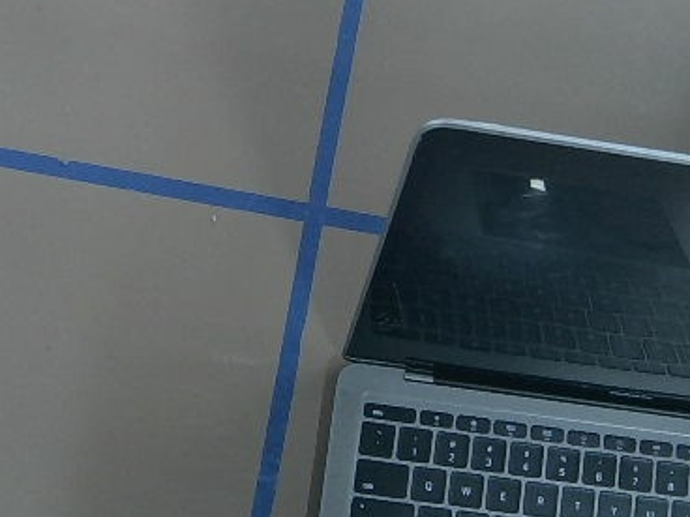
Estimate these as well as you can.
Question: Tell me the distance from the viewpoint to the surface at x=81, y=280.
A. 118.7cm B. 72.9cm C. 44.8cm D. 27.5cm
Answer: C.

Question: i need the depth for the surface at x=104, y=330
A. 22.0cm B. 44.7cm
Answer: B.

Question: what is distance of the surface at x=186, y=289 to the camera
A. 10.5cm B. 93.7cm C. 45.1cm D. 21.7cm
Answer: C.

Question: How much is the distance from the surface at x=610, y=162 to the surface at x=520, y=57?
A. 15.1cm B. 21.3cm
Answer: B.

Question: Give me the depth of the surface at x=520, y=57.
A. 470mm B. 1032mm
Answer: A.

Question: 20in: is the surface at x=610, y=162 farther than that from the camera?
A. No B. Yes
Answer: A.

